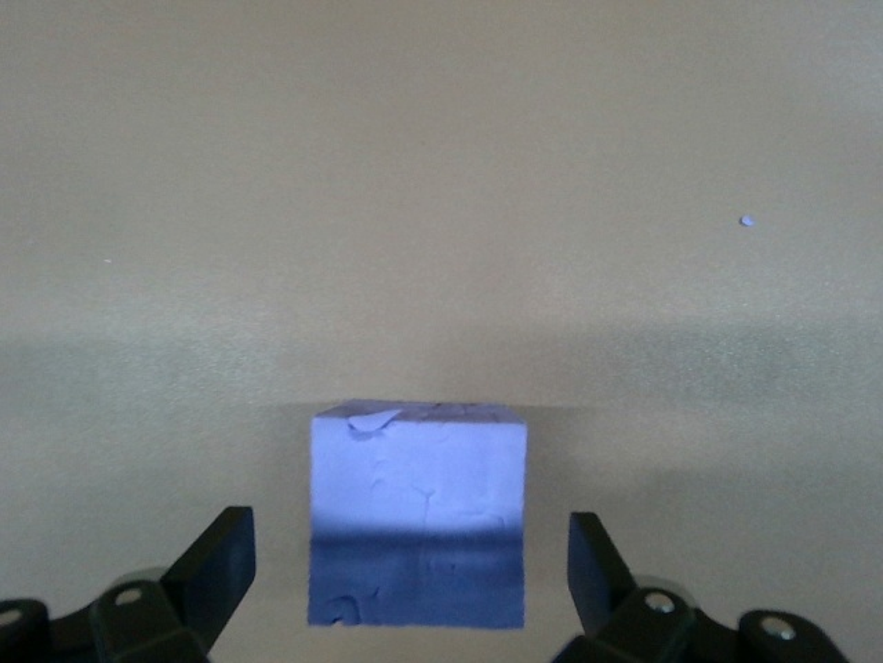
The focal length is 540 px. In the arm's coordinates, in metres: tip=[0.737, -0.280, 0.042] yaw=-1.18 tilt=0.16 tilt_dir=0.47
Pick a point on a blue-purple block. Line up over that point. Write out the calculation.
Blue-purple block: pixel (418, 482)
Spot straight below the gripper: (412, 539)
Gap right in the picture ≈ 0.003 m
Gap up in the picture ≈ 0.020 m
Picture right, in the arm's axes = (cos(yaw), sin(yaw)) = (cos(-1.18), sin(-1.18)) = (0.381, -0.925)
Picture up, in the arm's axes = (-sin(yaw), cos(yaw)) = (0.925, 0.381)
Move = gap right · picture right + gap up · picture up = 0.003 · (0.381, -0.925) + 0.020 · (0.925, 0.381) = (0.020, 0.005) m
Target = tip + move = (0.737, -0.280) + (0.020, 0.005) = (0.757, -0.275) m
Length of the move = √(0.020² + 0.005²) = 0.021 m
Already lined up (within 0.02 m)? 0.021 ≥ 0.02, so no
